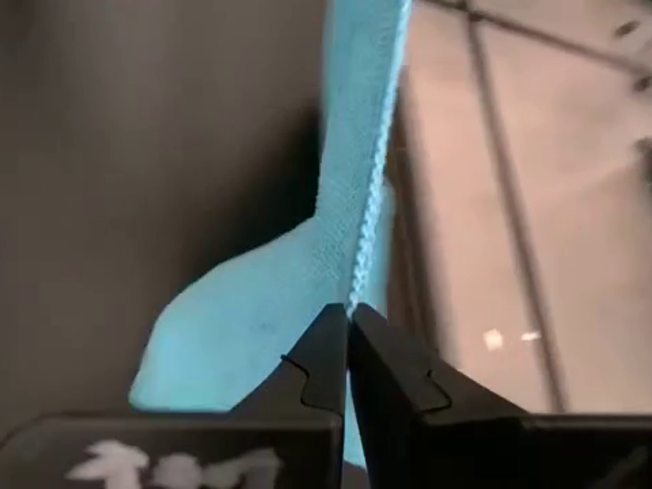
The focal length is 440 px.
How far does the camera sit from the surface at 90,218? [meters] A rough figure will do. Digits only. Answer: 0.24
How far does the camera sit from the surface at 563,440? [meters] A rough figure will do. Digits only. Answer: 0.04
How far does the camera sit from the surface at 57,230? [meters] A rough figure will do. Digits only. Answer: 0.24
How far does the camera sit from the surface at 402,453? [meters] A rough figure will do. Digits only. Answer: 0.07
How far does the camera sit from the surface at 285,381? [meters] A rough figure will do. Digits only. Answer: 0.07
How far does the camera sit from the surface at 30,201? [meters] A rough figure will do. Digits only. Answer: 0.23
